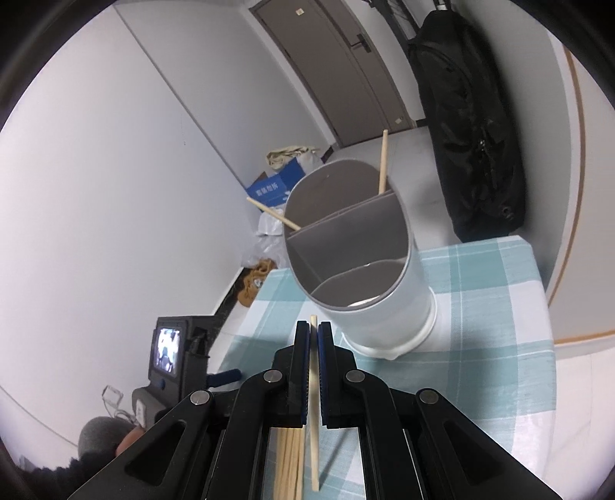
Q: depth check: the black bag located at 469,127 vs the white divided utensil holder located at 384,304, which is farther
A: The black bag.
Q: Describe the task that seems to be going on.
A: The gripper seems to be moving thin wooden sticks between the table and the divided container.
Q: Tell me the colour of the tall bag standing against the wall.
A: The tall bag is black.
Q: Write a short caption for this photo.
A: Gripper placing sticks in a divided holder
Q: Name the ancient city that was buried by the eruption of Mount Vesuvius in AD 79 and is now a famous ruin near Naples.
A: Pompeii
